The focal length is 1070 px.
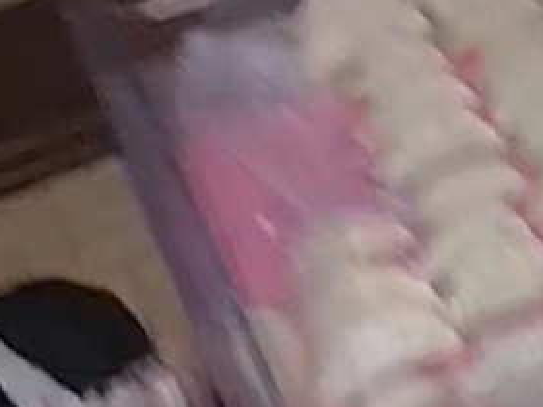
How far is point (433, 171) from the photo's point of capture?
62.6cm

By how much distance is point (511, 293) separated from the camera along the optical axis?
0.567 meters

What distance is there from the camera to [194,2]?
2.416 ft

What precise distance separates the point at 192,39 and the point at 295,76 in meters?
0.069

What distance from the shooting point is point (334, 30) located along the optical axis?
704 mm

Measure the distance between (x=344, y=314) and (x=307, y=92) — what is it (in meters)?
0.178

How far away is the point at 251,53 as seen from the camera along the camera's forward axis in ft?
2.299

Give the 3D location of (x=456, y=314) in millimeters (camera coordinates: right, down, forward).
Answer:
(100, 60, 574)

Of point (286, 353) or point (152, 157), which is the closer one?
point (286, 353)

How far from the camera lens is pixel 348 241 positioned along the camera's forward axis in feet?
1.948

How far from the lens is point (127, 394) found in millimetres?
444

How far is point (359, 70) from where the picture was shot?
68.6cm

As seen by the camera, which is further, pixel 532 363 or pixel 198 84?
pixel 198 84

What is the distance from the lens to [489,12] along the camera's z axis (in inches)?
27.21

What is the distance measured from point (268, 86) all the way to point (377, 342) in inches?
8.03

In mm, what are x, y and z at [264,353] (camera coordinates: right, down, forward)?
(-2, 73, 536)

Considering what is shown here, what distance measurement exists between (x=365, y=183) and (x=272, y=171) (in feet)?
0.181

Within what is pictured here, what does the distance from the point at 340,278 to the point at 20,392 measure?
197 mm

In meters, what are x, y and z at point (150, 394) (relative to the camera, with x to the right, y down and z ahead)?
(-0.048, 0.077, 0.453)

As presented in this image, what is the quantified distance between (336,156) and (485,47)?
131 mm
